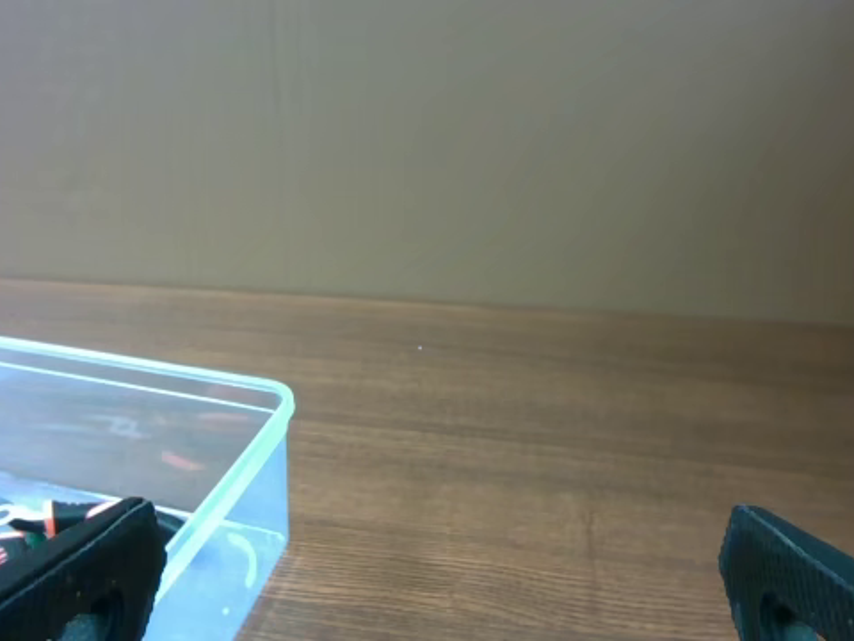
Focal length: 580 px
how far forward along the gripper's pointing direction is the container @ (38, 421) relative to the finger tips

0.220 metres

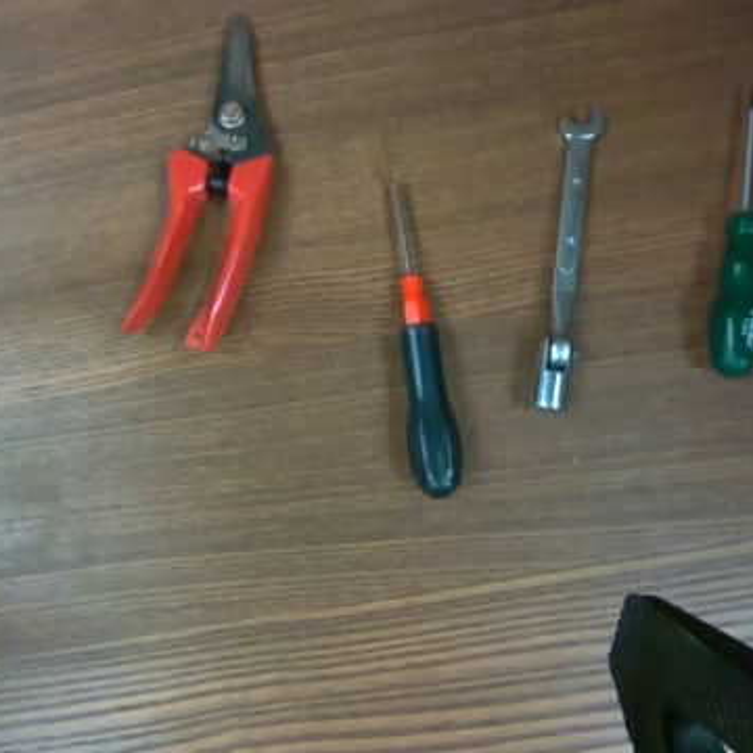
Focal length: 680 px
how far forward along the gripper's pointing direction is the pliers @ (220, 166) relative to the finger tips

0.271 metres

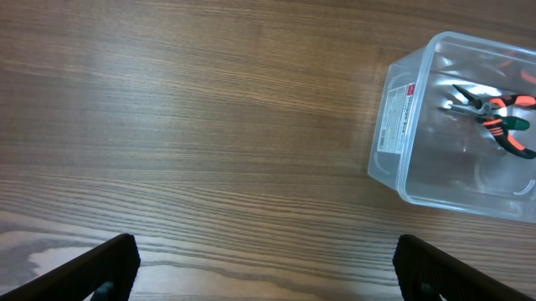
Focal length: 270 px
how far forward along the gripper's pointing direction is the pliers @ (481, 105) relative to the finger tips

0.312 metres

